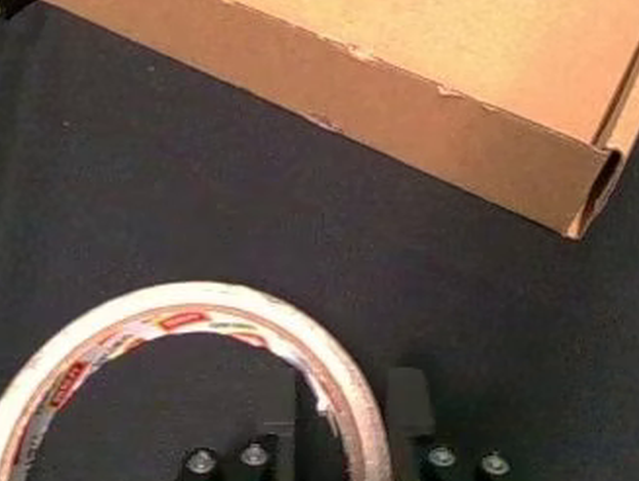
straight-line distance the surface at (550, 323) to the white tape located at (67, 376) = 121 mm
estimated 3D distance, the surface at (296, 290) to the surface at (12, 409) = 74 mm
